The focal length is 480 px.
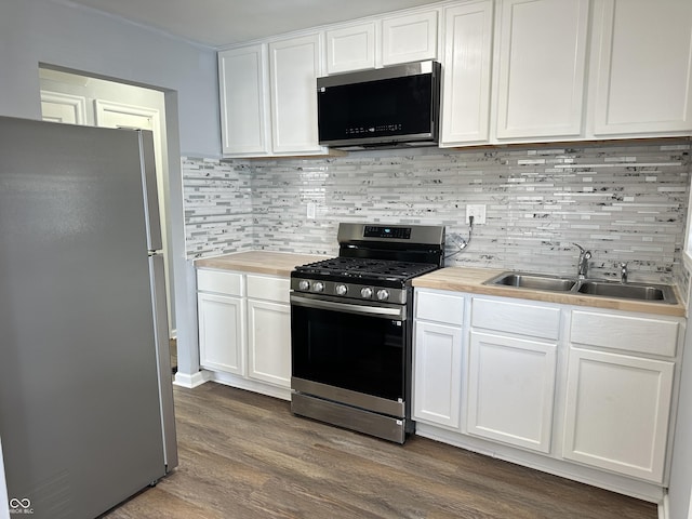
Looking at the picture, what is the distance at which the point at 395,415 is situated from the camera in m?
2.54

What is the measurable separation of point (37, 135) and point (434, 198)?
6.77 ft

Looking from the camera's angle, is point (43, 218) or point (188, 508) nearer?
point (43, 218)

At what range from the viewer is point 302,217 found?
138 inches

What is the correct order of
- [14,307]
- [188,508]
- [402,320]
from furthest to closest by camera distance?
1. [402,320]
2. [188,508]
3. [14,307]

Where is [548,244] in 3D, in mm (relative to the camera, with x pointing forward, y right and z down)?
(2639, 1111, -80)

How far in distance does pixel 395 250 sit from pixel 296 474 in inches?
55.5

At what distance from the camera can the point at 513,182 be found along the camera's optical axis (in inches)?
106

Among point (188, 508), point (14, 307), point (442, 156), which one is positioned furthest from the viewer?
point (442, 156)

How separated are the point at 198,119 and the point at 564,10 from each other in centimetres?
226

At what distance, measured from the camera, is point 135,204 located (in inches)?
79.5

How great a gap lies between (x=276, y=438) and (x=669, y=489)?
183 cm

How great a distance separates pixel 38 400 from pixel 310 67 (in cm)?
225

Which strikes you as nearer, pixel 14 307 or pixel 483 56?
pixel 14 307

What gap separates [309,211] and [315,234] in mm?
167

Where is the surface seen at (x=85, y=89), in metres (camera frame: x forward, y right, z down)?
(3.68, -1.98, -1.30)

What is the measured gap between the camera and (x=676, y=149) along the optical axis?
230 centimetres

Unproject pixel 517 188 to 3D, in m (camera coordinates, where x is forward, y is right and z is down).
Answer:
(2.69, 0.96, -0.40)

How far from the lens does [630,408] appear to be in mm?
2033

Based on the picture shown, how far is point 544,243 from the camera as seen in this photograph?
8.70 feet

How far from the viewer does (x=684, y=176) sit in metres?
2.28

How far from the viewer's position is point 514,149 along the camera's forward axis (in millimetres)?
2668

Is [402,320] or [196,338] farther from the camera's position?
[196,338]
